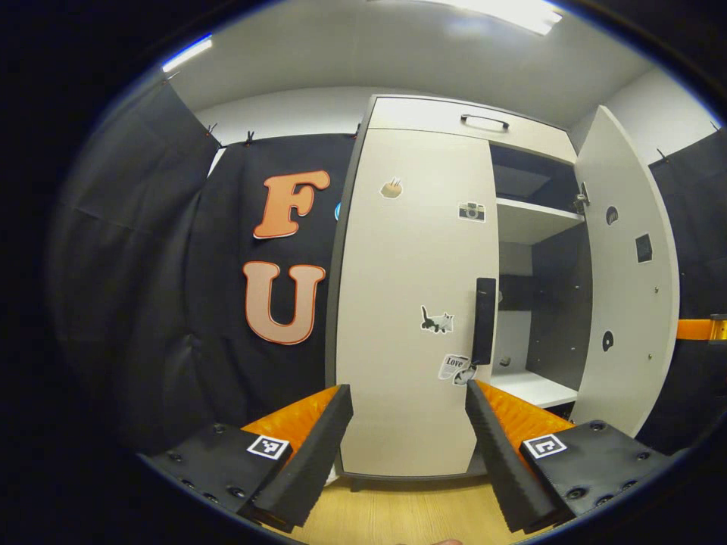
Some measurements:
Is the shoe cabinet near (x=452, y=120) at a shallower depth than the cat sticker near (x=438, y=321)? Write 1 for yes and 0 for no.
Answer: 0
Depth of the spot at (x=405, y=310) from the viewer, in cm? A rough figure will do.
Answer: 35
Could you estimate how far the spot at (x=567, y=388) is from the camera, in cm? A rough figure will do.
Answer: 33
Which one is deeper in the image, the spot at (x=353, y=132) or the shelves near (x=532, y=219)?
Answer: spot at (x=353, y=132)
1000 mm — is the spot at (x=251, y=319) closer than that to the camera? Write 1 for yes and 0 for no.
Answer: 1
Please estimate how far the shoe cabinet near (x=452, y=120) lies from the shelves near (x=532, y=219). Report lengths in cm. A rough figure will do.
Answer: 31
